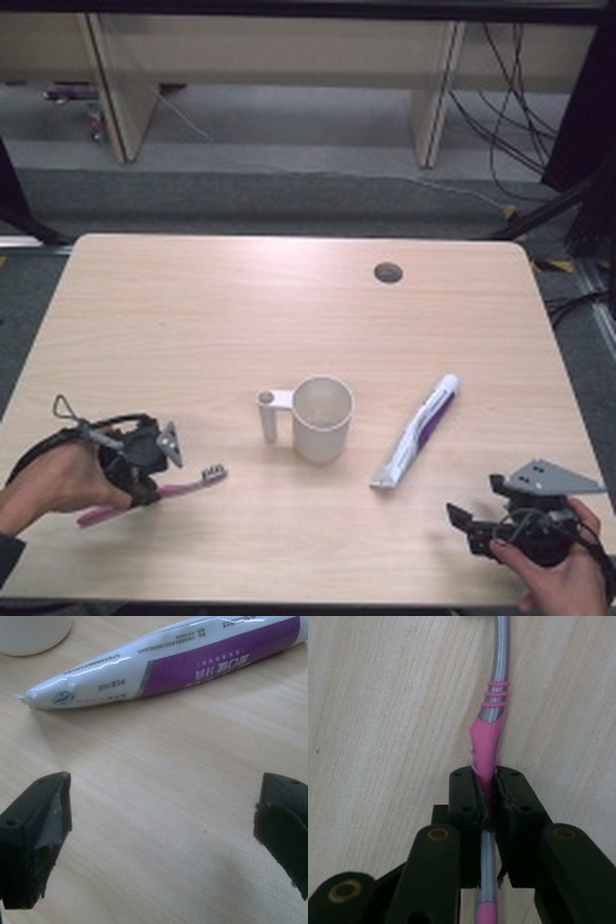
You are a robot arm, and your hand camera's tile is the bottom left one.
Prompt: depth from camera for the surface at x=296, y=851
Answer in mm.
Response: The surface at x=296, y=851 sits about 80 mm away.

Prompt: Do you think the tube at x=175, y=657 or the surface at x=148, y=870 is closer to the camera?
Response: Going with the surface at x=148, y=870.

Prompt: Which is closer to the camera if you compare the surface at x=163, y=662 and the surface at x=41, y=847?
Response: The surface at x=41, y=847.

